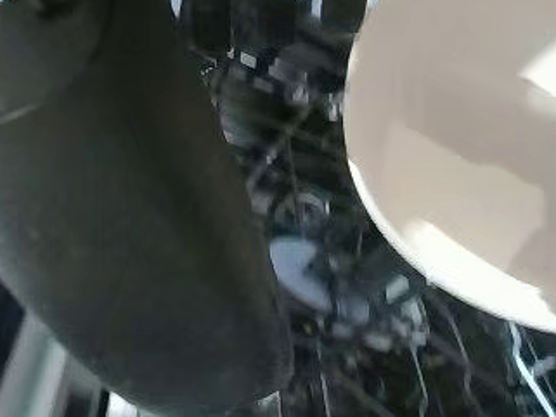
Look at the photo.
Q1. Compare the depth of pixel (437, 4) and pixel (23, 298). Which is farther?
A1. pixel (437, 4)

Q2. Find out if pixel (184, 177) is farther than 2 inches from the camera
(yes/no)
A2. Yes.

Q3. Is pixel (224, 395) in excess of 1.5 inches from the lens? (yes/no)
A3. Yes.

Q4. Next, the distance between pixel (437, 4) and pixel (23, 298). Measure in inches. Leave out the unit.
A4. 6.7

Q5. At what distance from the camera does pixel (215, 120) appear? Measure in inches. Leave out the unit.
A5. 2.8

